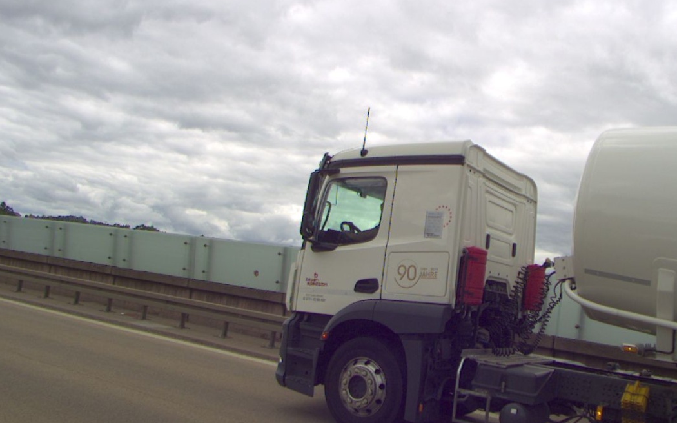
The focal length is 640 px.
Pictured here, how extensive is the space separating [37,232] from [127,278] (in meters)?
4.42

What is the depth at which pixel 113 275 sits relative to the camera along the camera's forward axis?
1731 cm

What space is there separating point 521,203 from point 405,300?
1.50 metres

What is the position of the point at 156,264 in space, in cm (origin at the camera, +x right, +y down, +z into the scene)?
(-454, 131, 1654)

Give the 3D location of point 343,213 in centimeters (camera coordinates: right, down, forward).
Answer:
(7, 3, 662)

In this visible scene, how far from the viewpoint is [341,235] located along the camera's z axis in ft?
21.6

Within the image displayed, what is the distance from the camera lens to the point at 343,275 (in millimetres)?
6934

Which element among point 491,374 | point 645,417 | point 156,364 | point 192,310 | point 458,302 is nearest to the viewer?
point 645,417

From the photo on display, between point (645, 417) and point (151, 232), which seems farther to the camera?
point (151, 232)

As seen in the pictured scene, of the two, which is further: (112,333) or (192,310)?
(192,310)

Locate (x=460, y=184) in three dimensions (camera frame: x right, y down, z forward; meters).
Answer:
(1.21, -0.26, 6.25)

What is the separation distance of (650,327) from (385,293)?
269 cm

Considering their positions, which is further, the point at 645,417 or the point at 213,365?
the point at 213,365

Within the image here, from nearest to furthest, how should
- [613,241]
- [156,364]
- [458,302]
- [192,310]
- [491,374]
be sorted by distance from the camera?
[613,241], [458,302], [491,374], [156,364], [192,310]

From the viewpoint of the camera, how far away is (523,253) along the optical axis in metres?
6.36

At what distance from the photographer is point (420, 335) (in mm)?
6733

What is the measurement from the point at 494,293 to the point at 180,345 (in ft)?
25.2

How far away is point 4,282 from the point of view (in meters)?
20.7

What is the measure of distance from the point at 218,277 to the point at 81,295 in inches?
206

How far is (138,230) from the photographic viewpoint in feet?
55.8

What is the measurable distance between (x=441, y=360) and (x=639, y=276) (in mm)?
2037

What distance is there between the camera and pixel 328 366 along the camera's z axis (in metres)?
6.86

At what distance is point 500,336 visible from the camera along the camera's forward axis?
613cm
